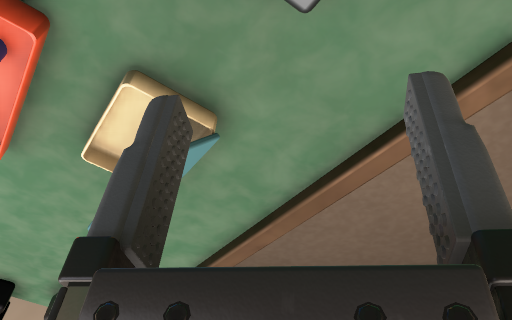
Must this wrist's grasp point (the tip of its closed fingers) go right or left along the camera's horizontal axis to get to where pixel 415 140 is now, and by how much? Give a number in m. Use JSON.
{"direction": "right", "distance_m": 0.032}

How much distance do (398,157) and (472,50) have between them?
13.5 centimetres

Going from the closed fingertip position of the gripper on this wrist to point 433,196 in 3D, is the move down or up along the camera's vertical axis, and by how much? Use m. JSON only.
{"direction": "down", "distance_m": 0.026}

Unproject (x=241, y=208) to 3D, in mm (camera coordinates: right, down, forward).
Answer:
(-21, 72, 600)

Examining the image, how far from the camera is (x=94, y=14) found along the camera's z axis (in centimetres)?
38.1

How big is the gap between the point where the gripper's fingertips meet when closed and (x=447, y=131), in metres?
0.048

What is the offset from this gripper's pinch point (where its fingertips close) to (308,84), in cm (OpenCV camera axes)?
(4.4, -6.1, 29.3)

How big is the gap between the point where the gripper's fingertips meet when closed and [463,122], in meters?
0.050

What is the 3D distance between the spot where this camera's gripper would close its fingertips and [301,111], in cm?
32.6

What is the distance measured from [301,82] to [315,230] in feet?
6.066

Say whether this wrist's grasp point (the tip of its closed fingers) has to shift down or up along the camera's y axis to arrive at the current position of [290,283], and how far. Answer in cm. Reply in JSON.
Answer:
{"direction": "down", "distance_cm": 3.9}

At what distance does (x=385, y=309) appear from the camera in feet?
0.207

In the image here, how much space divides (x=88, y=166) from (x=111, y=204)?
492 mm

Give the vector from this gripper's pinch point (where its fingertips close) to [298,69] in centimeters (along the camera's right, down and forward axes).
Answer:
(3.2, -7.4, 28.0)

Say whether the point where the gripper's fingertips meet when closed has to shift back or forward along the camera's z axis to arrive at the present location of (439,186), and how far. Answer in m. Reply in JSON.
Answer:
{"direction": "back", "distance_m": 0.039}

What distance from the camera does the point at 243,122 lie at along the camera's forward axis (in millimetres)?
470

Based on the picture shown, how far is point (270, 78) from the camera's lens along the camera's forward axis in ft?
1.378

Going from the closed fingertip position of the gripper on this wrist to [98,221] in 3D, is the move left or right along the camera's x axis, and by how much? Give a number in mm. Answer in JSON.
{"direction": "left", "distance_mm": 49}

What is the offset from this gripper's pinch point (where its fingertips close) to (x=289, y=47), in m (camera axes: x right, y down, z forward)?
(0.021, -0.091, 0.262)

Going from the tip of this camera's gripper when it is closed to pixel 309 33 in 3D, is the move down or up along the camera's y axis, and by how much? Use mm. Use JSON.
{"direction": "up", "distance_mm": 100}
